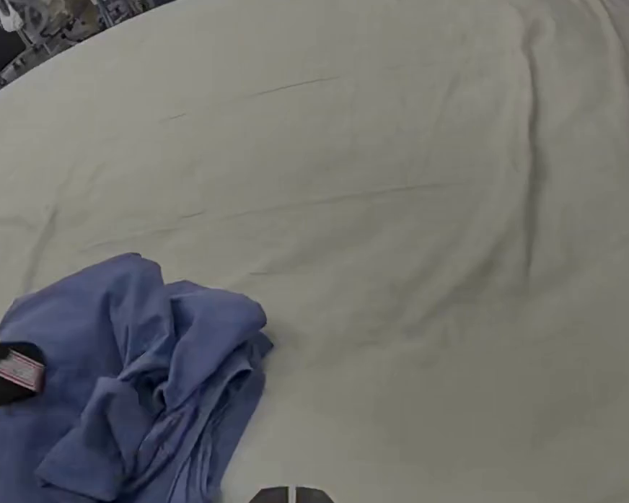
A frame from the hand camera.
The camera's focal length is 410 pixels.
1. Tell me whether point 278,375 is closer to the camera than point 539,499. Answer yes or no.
no
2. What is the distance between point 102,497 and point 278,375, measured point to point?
My estimate is 13.9 centimetres.
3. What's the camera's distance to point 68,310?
The camera is 24.3 centimetres from point 68,310.
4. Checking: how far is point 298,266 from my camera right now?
Maybe 31.0 centimetres.
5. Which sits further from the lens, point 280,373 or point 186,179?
Farther: point 186,179
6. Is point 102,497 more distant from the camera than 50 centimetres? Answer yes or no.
no
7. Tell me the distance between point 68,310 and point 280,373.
Around 15.1 centimetres.
